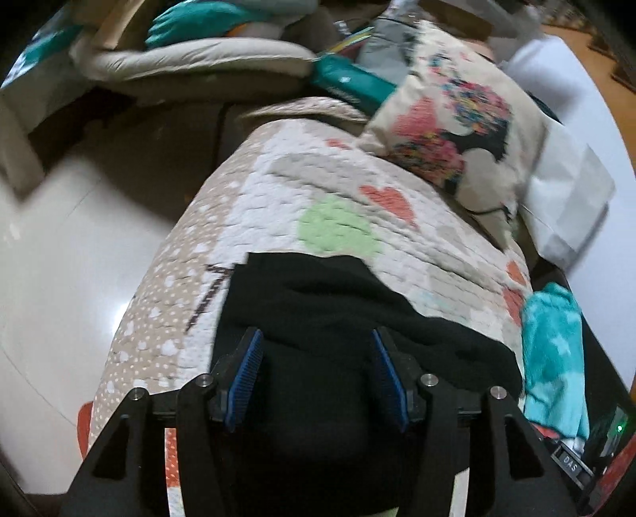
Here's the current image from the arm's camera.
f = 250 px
<question>What distance is the spot at (x=348, y=217) from the camera at? I need it in centimetres.</question>
<answer>26.7 cm.</answer>
<question>Locate the quilt and estimate the distance from the camera (centimetres). Not visible? Then just say "NOT_FOUND".</question>
<answer>(x=278, y=167), 27.2 cm</answer>
<question>From the camera's point of view, which is nearer: the spot at (x=197, y=167) or the spot at (x=415, y=131)?</question>
<answer>The spot at (x=415, y=131).</answer>
